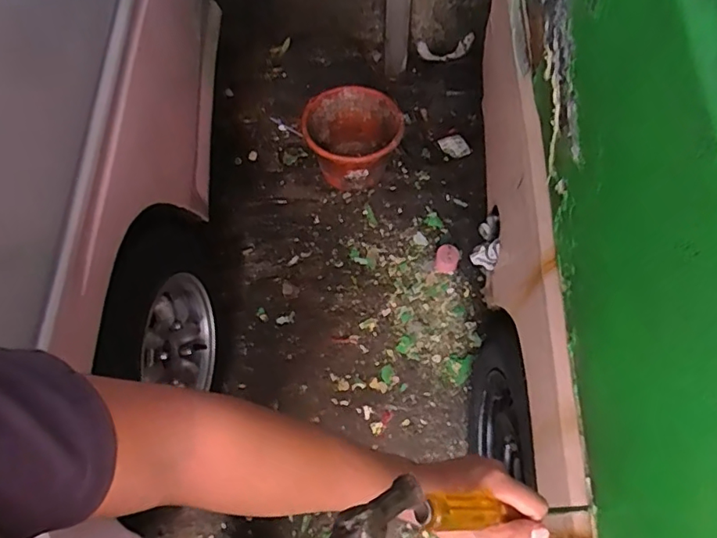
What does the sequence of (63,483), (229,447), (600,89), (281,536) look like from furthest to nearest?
(281,536), (600,89), (229,447), (63,483)

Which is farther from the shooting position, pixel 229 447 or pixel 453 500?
pixel 453 500

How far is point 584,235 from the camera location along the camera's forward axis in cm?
55.4

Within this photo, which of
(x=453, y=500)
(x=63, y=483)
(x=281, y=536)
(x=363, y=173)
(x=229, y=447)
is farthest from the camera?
(x=363, y=173)

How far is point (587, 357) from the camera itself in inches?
22.03

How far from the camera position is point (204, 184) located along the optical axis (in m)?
1.16

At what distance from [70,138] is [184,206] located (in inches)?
13.64

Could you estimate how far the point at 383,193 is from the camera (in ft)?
5.18

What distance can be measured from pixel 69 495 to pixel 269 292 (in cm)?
116.1

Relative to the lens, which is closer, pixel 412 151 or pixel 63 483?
pixel 63 483

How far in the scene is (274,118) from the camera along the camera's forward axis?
166.6 centimetres

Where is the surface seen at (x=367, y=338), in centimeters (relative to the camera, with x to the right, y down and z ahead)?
(2.4, 17.8, 138.1)

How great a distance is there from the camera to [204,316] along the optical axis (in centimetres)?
120.3

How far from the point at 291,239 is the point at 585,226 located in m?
1.04

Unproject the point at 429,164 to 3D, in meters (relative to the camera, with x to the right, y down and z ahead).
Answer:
(0.212, -0.310, 1.611)

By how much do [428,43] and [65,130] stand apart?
4.208 feet

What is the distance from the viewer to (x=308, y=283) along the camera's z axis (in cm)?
145.1

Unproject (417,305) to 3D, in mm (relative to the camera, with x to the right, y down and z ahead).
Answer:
(154, 95, 1421)

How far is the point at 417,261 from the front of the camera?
1474 mm

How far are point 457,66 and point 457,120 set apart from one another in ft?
0.51

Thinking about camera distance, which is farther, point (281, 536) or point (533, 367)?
point (281, 536)

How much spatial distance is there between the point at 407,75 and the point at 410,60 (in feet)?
0.18

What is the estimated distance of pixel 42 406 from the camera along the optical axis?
28.5 cm
